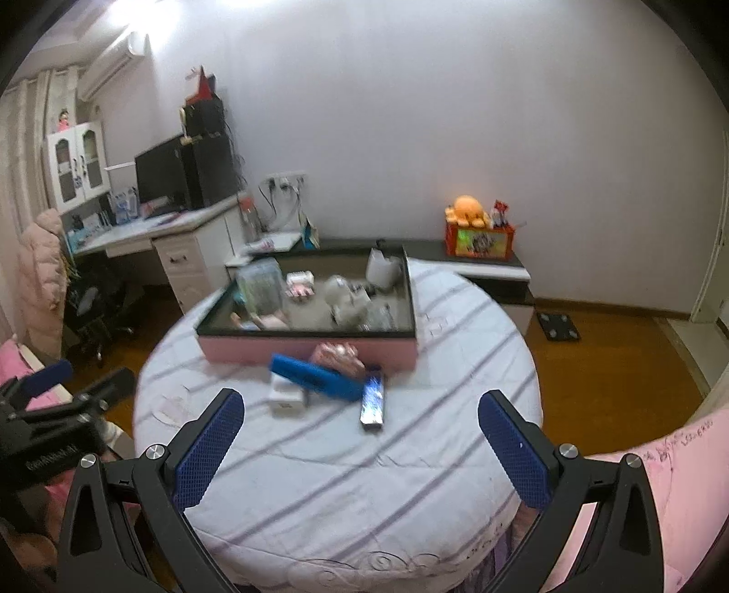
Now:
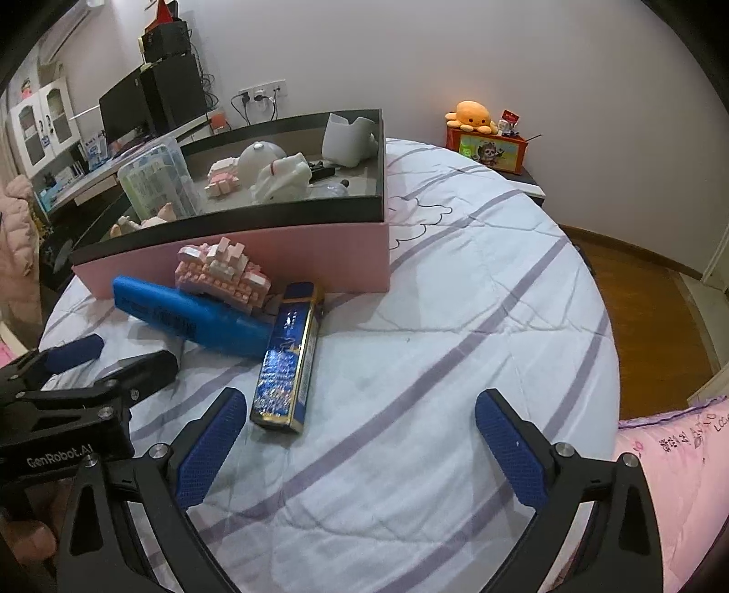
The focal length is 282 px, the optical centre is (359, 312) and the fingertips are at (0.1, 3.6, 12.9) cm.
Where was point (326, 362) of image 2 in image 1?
[390, 400]
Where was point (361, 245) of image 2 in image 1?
[404, 349]
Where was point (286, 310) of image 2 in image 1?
[370, 377]
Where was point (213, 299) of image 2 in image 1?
[336, 371]
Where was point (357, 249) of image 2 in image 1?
[401, 351]
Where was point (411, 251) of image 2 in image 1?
[425, 348]
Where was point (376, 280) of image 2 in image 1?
[410, 365]
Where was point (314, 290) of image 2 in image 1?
[381, 369]
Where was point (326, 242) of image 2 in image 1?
[390, 348]
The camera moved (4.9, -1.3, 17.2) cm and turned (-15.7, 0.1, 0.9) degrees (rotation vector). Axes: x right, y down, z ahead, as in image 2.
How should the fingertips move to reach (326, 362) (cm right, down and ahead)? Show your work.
In image 1: (390, 400)
Lens distortion: small
With the camera's turn undone = (390, 400) rotated by (15.7, -0.1, -0.9) degrees = (389, 320)
Shift in x = 389 - 326 = 63 px
Pixels from centre = 389 - 359 = 30 px
Depth = (focal length * move right - pixels from centre * move ahead) / shift = (282 * 4.9 - 30 * 17.2) / 63 = (1381.8 - 516) / 63 = 865.8 / 63 = 13.7 cm
Right of the camera = (x - centre x) * depth / focal length = (326 - 359) * 13.7 / 282 = -1.6 cm
Down from the camera = (y - centre y) * depth / focal length = (362 - 312) * 13.7 / 282 = 2.4 cm
Offset = (right, down, depth) - fingertips = (-1.6, 2.4, 13.7) - (0.1, 3.6, 12.9) = (-1.7, -1.2, 0.8) cm
Between the fingers? maybe
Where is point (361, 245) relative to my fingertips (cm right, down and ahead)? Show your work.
In image 1: (404, 349)
Lens distortion: small
With the camera's turn undone = (404, 349) rotated by (15.7, -0.1, -0.9) degrees = (404, 271)
Shift in x = 404 - 361 = 43 px
Pixels from centre = 404 - 359 = 45 px
Depth = (focal length * move right - pixels from centre * move ahead) / shift = (282 * 4.9 - 45 * 17.2) / 43 = (1381.8 - 774) / 43 = 607.8 / 43 = 14.1 cm
Right of the camera = (x - centre x) * depth / focal length = (361 - 359) * 14.1 / 282 = 0.1 cm
Down from the camera = (y - centre y) * depth / focal length = (245 - 312) * 14.1 / 282 = -3.3 cm
Offset = (right, down, depth) - fingertips = (0.1, -3.3, 14.1) - (0.1, 3.6, 12.9) = (0.0, -6.9, 1.2) cm
Between the fingers? no
